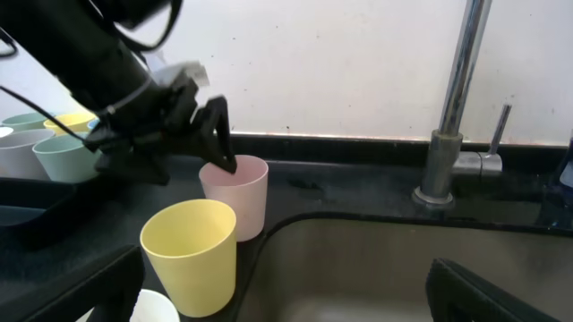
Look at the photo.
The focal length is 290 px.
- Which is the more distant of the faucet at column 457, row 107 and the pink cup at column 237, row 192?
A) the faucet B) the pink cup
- A
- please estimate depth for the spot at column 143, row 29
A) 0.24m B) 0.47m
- B
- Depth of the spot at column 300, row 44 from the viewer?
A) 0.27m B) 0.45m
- B
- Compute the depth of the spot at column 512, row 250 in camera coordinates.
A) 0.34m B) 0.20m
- A
